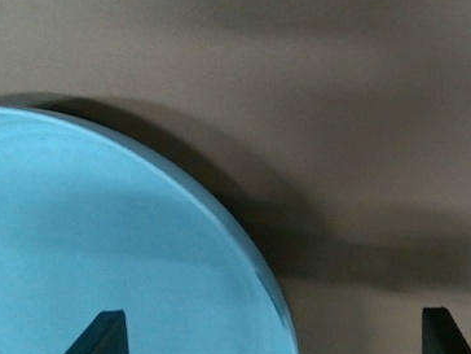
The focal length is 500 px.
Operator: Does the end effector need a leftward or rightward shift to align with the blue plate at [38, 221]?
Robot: left
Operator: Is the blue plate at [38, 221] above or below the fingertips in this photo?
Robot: above
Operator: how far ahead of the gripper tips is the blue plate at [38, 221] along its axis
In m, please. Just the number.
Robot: 0.056
